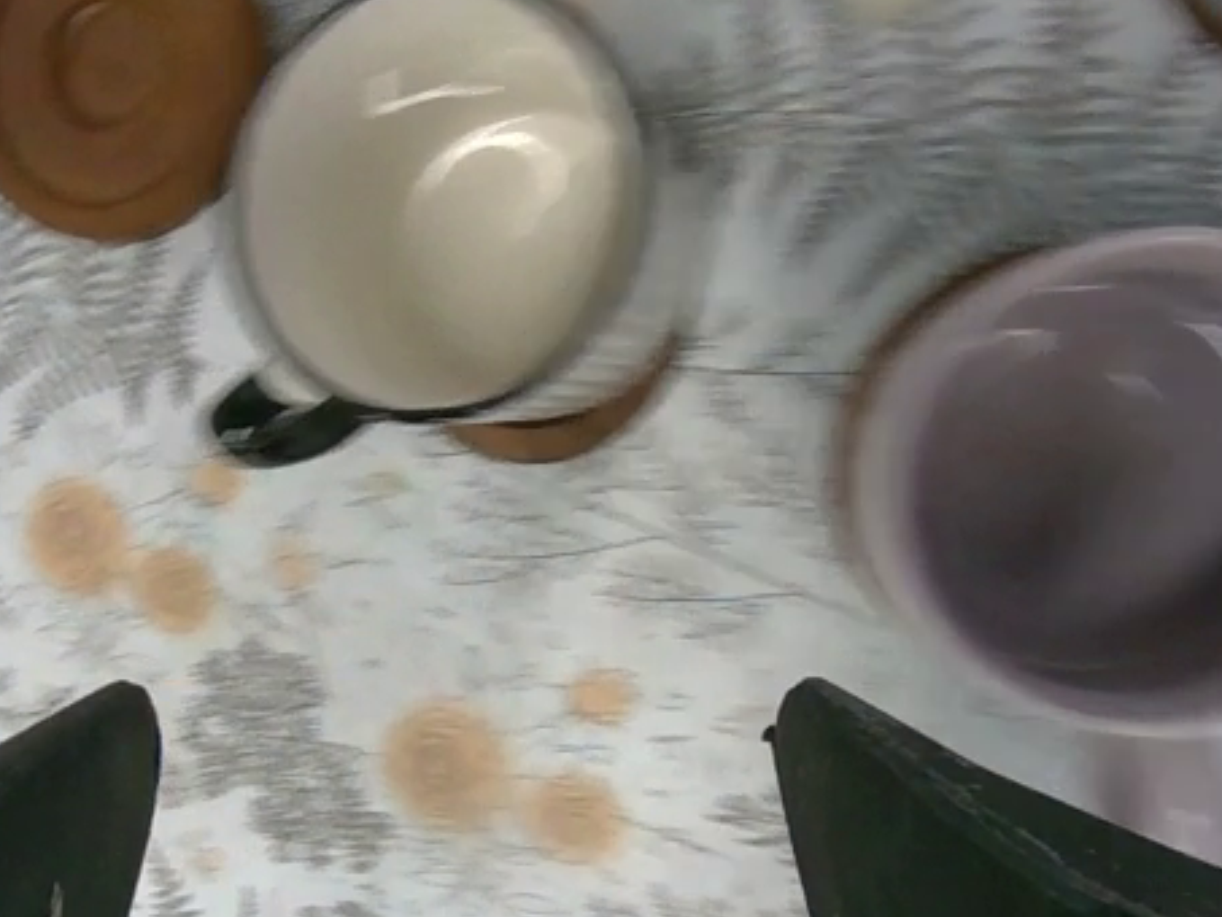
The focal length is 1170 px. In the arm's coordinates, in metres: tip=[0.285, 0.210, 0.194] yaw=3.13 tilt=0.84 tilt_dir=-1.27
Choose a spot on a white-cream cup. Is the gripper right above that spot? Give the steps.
White-cream cup: at (438, 187)
Spot straight below the gripper: (690, 570)
Gap right in the picture ≈ -0.041 m
Gap up in the picture ≈ 0.090 m
Picture right, in the arm's axes = (cos(yaw), sin(yaw)) = (cos(3.13), sin(3.13)) = (-1.000, 0.012)
Picture up, in the arm's axes = (-sin(yaw), cos(yaw)) = (-0.012, -1.000)
Move = gap right * picture right + gap up * picture up = -0.041 * (-1.000, 0.012) + 0.090 * (-0.012, -1.000) = (0.040, -0.090) m
Goal = tip + move = (0.285, 0.210) + (0.040, -0.090) = (0.325, 0.120) m
Distance to move = sqrt(0.040^2 + (-0.090)^2) = 0.098 m
Lined up (within 0.02 m)? 0.098 >= 0.02, so no
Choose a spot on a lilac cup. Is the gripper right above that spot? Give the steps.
Lilac cup: at (1139, 470)
Spot straight below the gripper: (690, 570)
Gap right in the picture ≈ 0.110 m
Gap up in the picture ≈ 0.027 m
Picture right, in the arm's axes = (cos(yaw), sin(yaw)) = (cos(3.13), sin(3.13)) = (-1.000, 0.012)
Picture up, in the arm's axes = (-sin(yaw), cos(yaw)) = (-0.012, -1.000)
Move = gap right * picture right + gap up * picture up = 0.110 * (-1.000, 0.012) + 0.027 * (-0.012, -1.000) = (-0.110, -0.026) m
Goal = tip + move = (0.285, 0.210) + (-0.110, -0.026) = (0.175, 0.184) m
Distance to move = sqrt((-0.110)^2 + (-0.026)^2) = 0.113 m
Lined up (within 0.02 m)? 0.113 >= 0.02, so no
